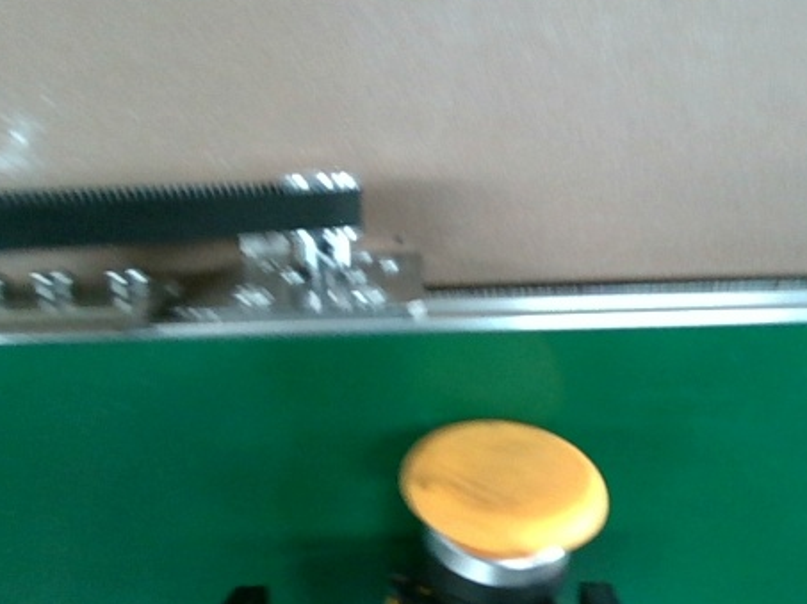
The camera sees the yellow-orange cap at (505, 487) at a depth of 13.8 centimeters.
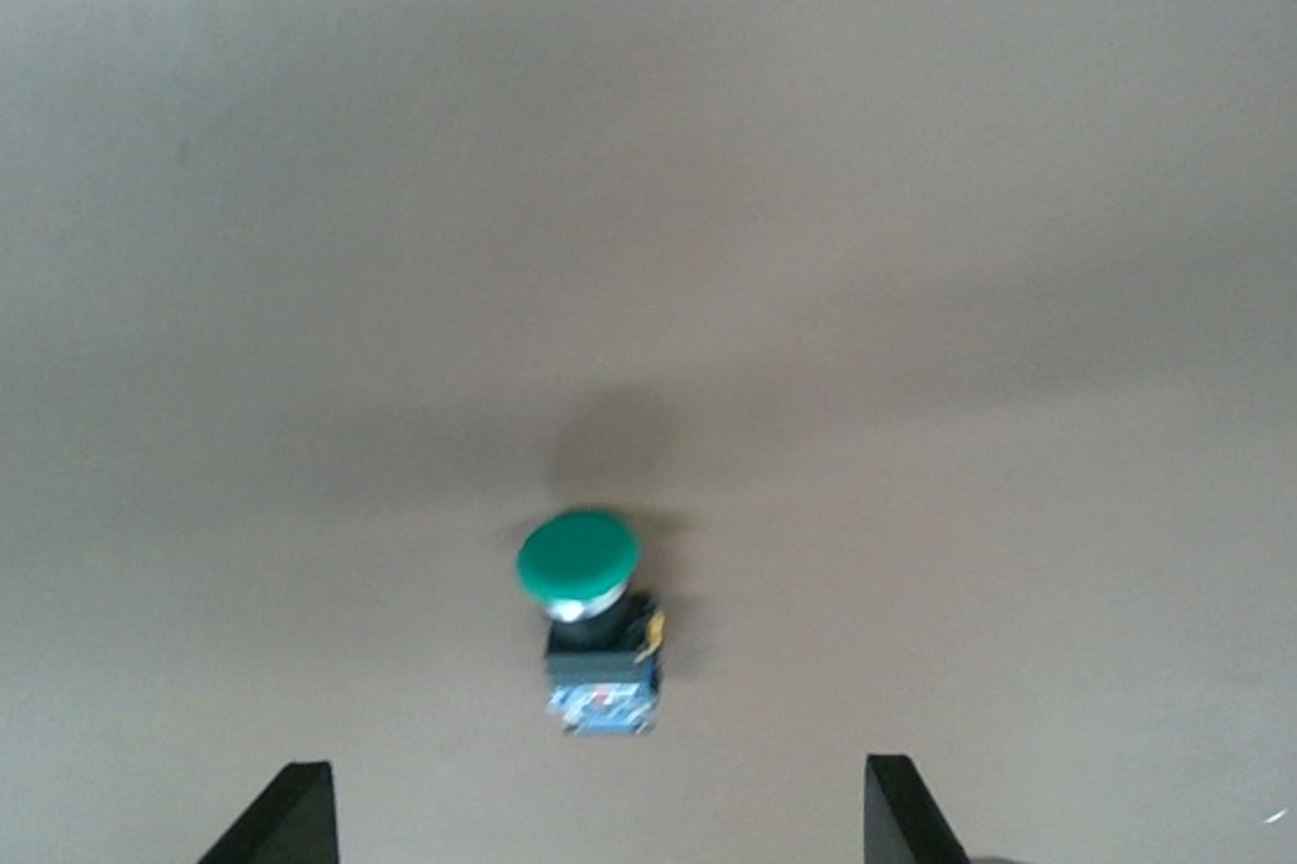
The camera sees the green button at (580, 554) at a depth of 28.2 centimeters.
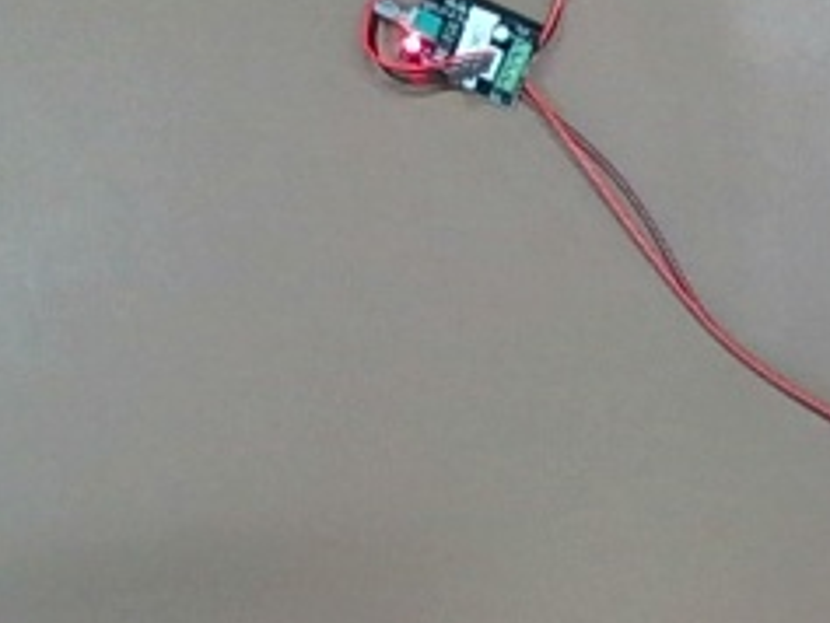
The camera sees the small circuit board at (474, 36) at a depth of 53.8 centimeters.
